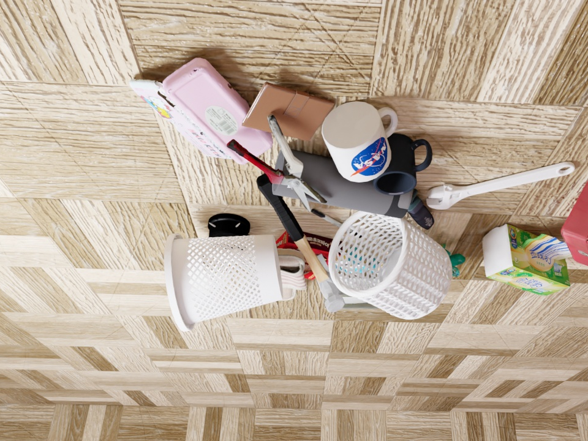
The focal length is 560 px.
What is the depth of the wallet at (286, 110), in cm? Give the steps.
Edge pixels: (252, 103), (322, 122)
Real size across the line of sight ≈ 11.0 cm
Size in the image = √((322 − 252)² + (122 − 103)²) = 73 px
Depth = focal length × real size / size in the image = 560 × 11.0 / 73 = 84.4 cm
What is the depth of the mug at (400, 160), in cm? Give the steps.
Edge pixels: (406, 135), (386, 194)
Real size across the line of sight ≈ 10.3 cm
Size in the image = √((406 − 386)² + (194 − 135)²) = 62 px
Depth = focal length × real size / size in the image = 560 × 10.3 / 62 = 93.0 cm
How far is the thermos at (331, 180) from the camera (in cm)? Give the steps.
Edge pixels: (271, 185), (406, 211)
Real size across the line of sight ≈ 24.2 cm
Size in the image = √((406 − 271)² + (211 − 185)²) = 137 px
Depth = focal length × real size / size in the image = 560 × 24.2 / 137 = 98.9 cm
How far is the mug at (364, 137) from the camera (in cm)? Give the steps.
Edge pixels: (359, 101), (359, 182)
Real size across the line of sight ≈ 12.7 cm
Size in the image = 182 − 101 = 81 px
Depth = focal length × real size / size in the image = 560 × 12.7 / 81 = 87.8 cm
